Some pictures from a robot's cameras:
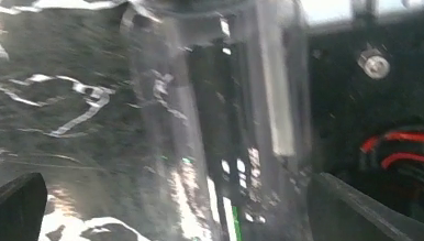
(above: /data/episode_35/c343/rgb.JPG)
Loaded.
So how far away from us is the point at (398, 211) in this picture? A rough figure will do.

approximately 20 cm

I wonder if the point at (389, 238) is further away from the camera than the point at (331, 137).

no

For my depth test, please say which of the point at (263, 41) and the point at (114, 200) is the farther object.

the point at (114, 200)

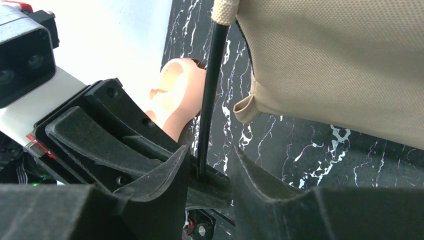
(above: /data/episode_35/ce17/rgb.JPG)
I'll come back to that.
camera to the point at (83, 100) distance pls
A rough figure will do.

approximately 14 cm

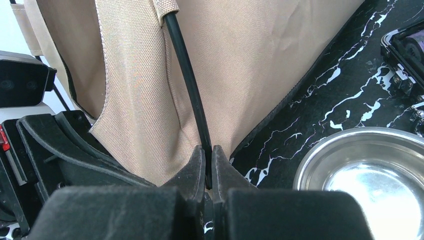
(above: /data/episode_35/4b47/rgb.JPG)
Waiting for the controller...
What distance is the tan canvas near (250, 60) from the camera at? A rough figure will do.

approximately 18 cm

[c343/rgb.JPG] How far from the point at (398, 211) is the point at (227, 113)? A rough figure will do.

approximately 9 cm

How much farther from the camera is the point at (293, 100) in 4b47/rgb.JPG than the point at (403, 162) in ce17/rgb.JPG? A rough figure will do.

8 cm

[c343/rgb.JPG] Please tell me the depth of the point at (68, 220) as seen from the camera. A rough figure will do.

approximately 26 cm

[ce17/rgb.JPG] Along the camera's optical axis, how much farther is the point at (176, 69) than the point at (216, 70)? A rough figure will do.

approximately 45 cm

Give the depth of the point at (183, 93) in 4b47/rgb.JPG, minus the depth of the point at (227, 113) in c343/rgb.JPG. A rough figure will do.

-9 cm

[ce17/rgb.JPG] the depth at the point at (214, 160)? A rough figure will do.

approximately 46 cm

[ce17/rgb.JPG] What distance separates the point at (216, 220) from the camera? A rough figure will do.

approximately 44 cm

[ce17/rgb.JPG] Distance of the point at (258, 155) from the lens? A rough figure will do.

approximately 38 cm

